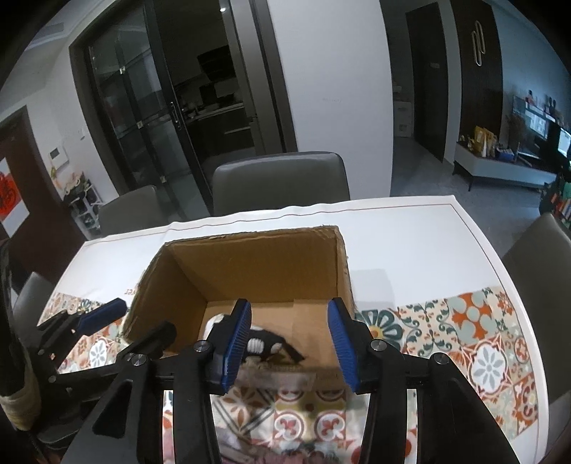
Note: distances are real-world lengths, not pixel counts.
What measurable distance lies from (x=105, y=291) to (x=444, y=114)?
10.081 ft

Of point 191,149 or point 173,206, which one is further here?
point 173,206

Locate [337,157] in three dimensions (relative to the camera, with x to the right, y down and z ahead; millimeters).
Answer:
(116, -214, 492)

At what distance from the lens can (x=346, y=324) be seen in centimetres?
9.5

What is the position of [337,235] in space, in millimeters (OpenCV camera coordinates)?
(49, -11, 221)

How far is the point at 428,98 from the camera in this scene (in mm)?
1916

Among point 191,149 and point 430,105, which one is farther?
point 430,105

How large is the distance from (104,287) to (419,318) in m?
0.736

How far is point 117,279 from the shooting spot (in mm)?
463

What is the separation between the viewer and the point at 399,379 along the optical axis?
0.194ft

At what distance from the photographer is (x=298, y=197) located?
0.545 m

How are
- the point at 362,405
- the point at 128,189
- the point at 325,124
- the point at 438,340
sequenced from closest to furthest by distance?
the point at 362,405
the point at 438,340
the point at 325,124
the point at 128,189

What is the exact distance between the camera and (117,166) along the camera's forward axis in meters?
1.353

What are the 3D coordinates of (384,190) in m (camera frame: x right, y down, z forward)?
(0.642, -0.375, 1.345)

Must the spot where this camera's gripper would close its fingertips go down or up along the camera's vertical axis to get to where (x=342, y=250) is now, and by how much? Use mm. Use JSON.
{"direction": "up", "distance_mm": 33}

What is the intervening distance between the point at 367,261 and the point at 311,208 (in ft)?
0.653

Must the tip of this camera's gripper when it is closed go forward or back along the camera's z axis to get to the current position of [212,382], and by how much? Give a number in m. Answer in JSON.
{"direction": "back", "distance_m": 0.065}

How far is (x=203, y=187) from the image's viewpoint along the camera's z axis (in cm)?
153.3

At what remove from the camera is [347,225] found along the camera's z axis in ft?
1.489

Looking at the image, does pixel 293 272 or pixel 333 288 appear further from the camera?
pixel 333 288

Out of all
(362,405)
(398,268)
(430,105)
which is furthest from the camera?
(430,105)

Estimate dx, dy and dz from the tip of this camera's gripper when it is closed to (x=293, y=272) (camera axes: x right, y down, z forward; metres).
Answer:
(0.005, -0.003, 0.149)

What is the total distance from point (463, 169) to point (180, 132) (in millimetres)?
2596

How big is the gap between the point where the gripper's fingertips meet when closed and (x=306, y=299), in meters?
0.200

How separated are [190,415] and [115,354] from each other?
44.1cm

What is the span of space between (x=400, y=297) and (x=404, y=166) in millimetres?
2266

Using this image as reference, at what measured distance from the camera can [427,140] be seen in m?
2.309
